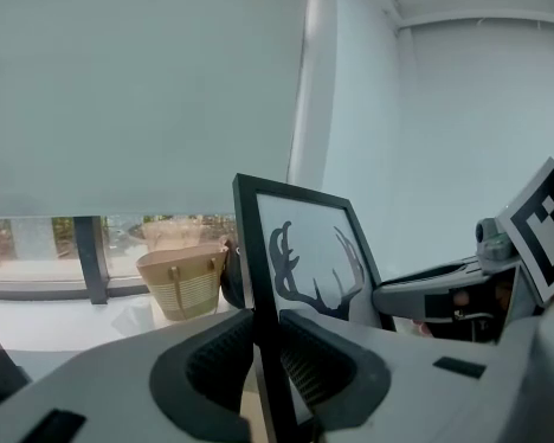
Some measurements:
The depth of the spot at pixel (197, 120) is fifty-eight centimetres.
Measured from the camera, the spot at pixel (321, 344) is seven centimetres away.
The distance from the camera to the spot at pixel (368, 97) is ninety-two centimetres.
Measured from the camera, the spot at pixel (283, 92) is seventy-eight centimetres away.
